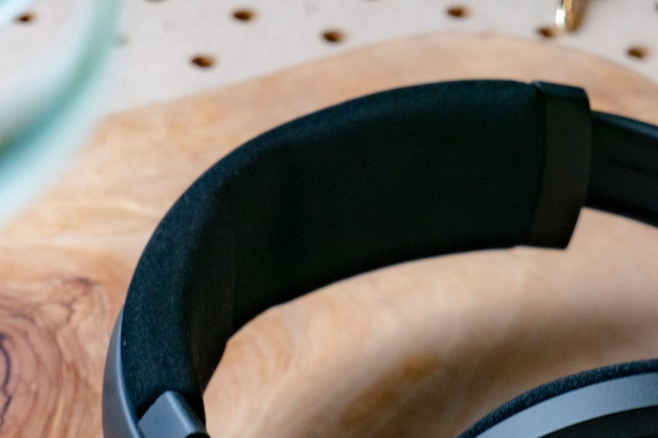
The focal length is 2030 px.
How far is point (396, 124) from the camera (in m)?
0.41
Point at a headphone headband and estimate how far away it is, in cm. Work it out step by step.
Position in the image: (347, 232)
Endpoints: (107, 421), (609, 115)
Size in the image = √((609 − 107)² + (421 − 115)²) = 588 px
Physical size ≈ 11.9 cm
Depth = focal length × physical size ÷ size in the image = 2030 × 11.9 ÷ 588 = 41.1 cm
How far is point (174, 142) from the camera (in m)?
0.48
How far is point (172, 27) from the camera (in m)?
0.53
